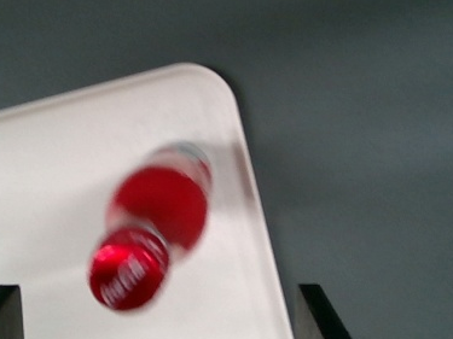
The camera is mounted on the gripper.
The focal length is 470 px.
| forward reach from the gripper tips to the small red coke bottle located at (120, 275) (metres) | 0.037 |
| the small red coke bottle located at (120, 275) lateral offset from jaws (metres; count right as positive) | -0.017 |
